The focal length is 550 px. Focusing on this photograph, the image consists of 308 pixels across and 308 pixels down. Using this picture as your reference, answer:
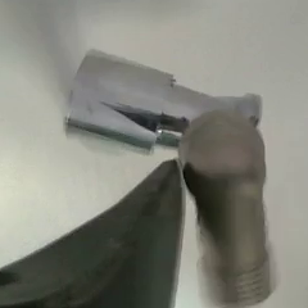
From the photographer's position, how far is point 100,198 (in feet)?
0.847

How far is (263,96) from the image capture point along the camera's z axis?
311 millimetres

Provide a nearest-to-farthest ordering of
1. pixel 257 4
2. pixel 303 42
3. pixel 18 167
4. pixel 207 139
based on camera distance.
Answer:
pixel 207 139
pixel 18 167
pixel 257 4
pixel 303 42

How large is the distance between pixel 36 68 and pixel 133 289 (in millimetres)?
134

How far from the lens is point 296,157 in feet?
1.187

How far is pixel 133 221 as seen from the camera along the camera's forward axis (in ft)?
0.339

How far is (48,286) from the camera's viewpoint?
0.074 m

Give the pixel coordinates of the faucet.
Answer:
(167, 120)

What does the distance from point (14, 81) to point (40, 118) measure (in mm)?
19

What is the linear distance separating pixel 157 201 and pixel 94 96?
0.227ft

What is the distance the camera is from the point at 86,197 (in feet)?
0.828

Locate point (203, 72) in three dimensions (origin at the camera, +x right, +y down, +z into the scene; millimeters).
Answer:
(24, -40, 270)

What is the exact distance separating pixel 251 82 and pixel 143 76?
13.1 centimetres

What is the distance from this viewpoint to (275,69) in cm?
30.9

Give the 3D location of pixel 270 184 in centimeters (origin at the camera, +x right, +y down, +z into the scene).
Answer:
(7.5, 2.0, 35.2)

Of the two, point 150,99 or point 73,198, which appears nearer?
point 150,99

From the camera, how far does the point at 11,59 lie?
0.204 metres
